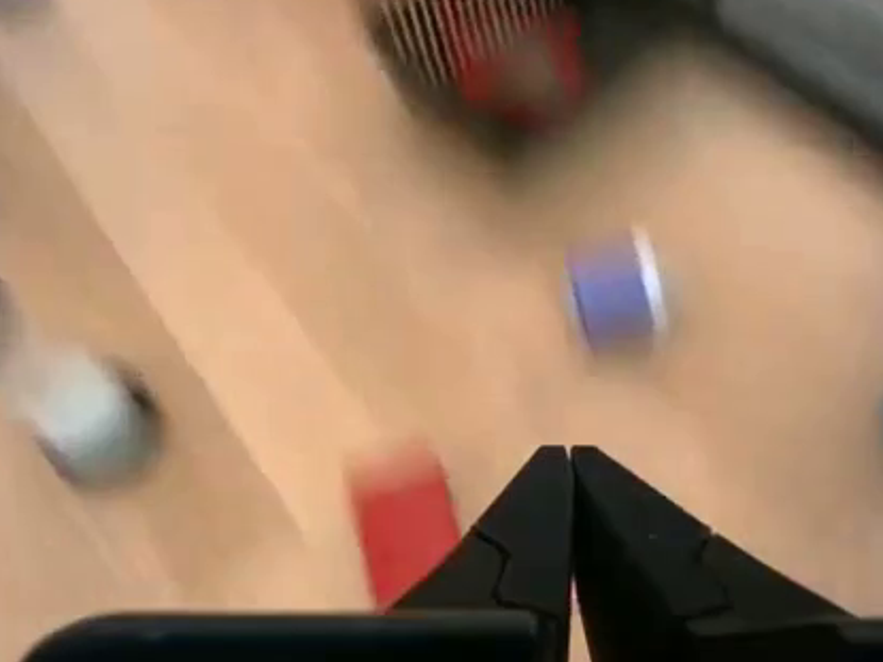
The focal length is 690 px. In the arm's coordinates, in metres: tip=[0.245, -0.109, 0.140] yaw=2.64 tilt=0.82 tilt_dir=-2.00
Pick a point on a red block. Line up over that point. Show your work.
Red block: at (401, 499)
Going straight down, the gripper lands at: (561, 597)
Gap right in the image: about -0.056 m
Gap up in the image: about 0.031 m
Image right, in the arm's axes = (cos(yaw), sin(yaw)) = (cos(2.64), sin(2.64)) = (-0.877, 0.481)
Image up, in the arm's axes = (-sin(yaw), cos(yaw)) = (-0.481, -0.877)
Move = gap right * image right + gap up * image up = -0.056 * (-0.877, 0.481) + 0.031 * (-0.481, -0.877) = (0.034, -0.054) m
Target = tip + move = (0.245, -0.109) + (0.034, -0.054) = (0.279, -0.163) m
Distance to move = sqrt(0.034^2 + (-0.054)^2) = 0.064 m
Lined up to begin with (within 0.02 m)? 0.064 >= 0.02, so no
